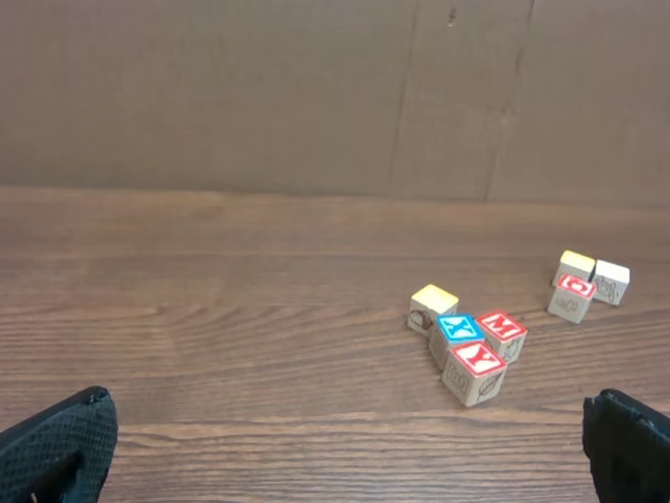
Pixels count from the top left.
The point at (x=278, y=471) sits 26.4 cm from the camera.
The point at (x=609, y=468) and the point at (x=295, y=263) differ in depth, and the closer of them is the point at (x=609, y=468).
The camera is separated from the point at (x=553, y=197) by 66.4 cm.
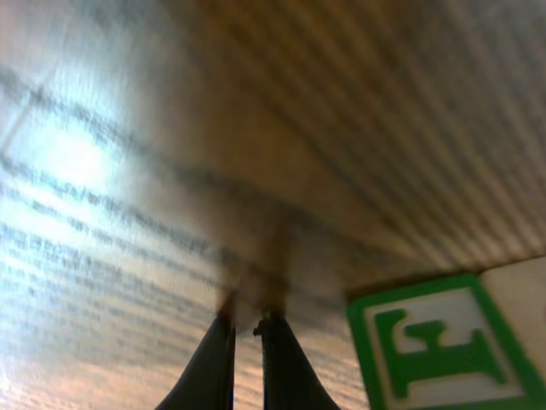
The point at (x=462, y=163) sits 6.7 cm from the camera.
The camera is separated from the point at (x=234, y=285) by 8.5 cm.
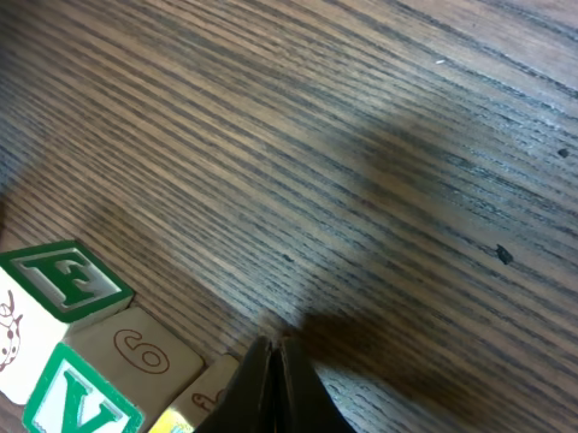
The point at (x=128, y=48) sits 11.8 cm from the camera.
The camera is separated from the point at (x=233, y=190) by 11.2 cm.
